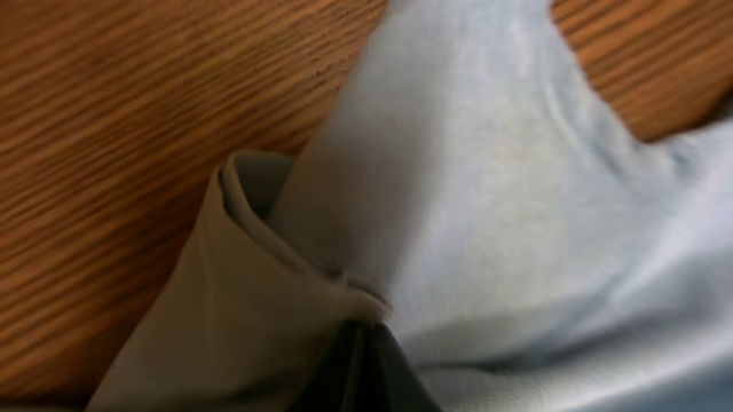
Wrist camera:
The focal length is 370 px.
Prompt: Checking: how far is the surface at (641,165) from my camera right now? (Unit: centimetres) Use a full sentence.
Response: Seen from the camera, the surface at (641,165) lies at a depth of 10.3 cm.

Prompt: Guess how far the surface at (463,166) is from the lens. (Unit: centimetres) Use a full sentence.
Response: The surface at (463,166) has a depth from the camera of 9.9 cm.

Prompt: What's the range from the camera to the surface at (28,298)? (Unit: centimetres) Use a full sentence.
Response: In camera coordinates, the surface at (28,298) has a depth of 9.7 cm.

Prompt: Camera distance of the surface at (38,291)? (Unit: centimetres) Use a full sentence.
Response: The picture puts the surface at (38,291) at a depth of 9.7 cm.

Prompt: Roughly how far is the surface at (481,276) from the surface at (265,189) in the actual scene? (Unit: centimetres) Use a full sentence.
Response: From the surface at (481,276) to the surface at (265,189) it is 6.3 cm.

